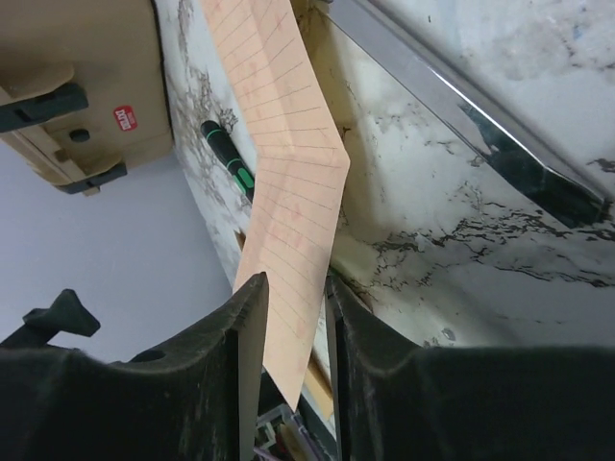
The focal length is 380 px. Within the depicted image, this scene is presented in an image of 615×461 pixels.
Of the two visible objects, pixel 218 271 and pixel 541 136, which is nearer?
pixel 541 136

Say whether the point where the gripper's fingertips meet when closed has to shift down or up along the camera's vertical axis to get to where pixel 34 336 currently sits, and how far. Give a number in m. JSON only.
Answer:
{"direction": "down", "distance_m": 0.114}

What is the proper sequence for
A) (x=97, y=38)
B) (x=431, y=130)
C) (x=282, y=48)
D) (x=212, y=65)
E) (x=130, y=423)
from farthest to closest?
(x=97, y=38) → (x=212, y=65) → (x=282, y=48) → (x=431, y=130) → (x=130, y=423)

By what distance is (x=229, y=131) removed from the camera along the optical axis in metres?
0.308

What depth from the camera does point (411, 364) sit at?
0.034 m

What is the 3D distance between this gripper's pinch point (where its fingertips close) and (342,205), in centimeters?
4.7

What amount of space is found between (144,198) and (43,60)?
1.574ft

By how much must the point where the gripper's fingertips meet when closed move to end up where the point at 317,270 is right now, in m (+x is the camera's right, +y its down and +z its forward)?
(0.009, -0.002, 0.026)

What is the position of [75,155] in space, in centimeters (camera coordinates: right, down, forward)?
(-34.0, -11.3, 53.9)

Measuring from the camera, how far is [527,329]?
0.103 meters

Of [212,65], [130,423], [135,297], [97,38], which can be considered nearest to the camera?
[130,423]

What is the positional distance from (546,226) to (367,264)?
0.097 metres

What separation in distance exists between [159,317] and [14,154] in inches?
16.99

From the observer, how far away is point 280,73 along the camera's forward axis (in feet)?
0.529

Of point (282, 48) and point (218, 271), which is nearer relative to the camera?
point (282, 48)

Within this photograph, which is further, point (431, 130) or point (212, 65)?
point (212, 65)

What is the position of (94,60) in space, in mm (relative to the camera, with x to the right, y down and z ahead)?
(-221, -177, 381)

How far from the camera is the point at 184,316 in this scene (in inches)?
34.70

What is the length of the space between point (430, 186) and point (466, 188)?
15 mm

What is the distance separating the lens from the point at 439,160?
0.108 metres

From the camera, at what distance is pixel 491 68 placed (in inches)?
3.18

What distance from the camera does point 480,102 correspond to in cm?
8.4

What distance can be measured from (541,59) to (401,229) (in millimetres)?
76

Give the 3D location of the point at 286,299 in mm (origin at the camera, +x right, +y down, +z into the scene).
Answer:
(-13, 36, 207)

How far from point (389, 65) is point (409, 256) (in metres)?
0.069

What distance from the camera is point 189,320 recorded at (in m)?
0.888

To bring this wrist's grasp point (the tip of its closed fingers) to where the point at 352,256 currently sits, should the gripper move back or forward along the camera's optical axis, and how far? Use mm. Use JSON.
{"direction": "forward", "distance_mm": 40}
